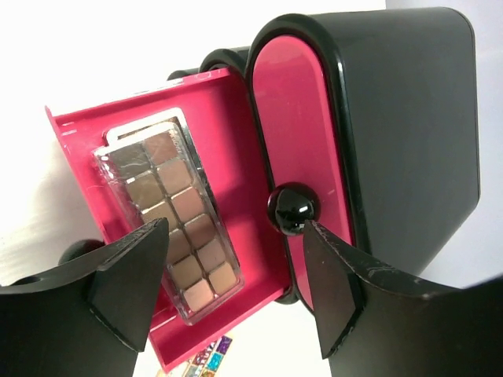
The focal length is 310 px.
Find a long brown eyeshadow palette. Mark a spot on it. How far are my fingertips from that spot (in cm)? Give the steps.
Where the fingertips would meet: pixel (234, 226), depth ≈ 14.9 cm
Long brown eyeshadow palette: pixel (151, 168), depth ≈ 18.0 cm
Ahead = object depth − fingertip depth = 18.0 − 14.9 = 3.1 cm
Right of the fingertips ≈ -5.0 cm
Down from the fingertips ≈ -3.0 cm
Straight-line distance = √(ahead² + right² + down²) = √(3.1² + (-5.0)² + (-3.0)²) = 6.6 cm
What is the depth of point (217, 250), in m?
0.21
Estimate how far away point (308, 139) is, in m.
0.16
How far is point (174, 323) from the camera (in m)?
0.21
